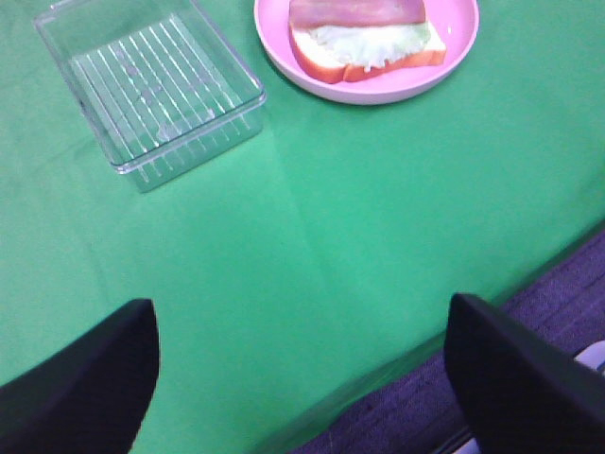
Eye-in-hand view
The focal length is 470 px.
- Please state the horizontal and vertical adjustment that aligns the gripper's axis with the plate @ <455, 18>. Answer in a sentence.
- Adjust 0.154 meters right and 0.081 meters up.
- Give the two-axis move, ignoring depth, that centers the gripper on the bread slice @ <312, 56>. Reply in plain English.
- Needs 0.016 meters right and 0.049 meters up to point at the bread slice @ <312, 56>.
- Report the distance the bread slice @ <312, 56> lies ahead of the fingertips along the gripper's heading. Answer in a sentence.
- I'd say 0.344 meters.
